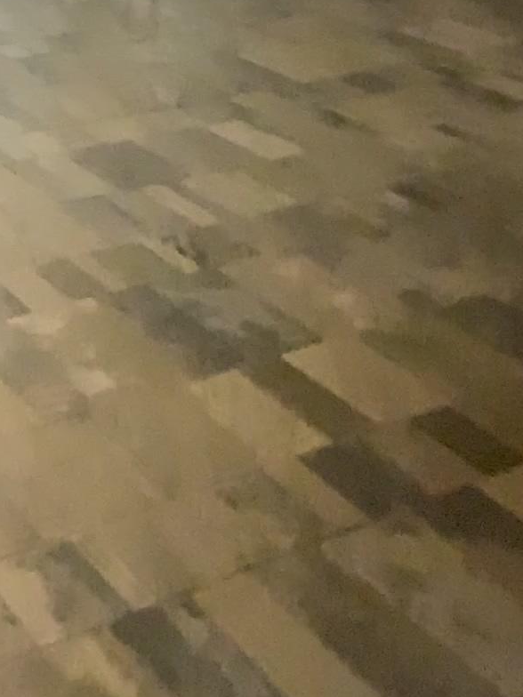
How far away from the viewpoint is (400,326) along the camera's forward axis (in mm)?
4276

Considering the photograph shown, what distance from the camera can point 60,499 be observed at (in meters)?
3.39

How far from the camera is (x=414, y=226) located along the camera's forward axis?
4948 millimetres

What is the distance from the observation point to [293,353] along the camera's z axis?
4100 millimetres

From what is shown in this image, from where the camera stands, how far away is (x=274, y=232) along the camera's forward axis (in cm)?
486

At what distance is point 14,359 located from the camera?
3.99 meters

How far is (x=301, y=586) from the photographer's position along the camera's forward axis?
124 inches

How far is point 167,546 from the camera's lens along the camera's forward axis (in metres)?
3.25
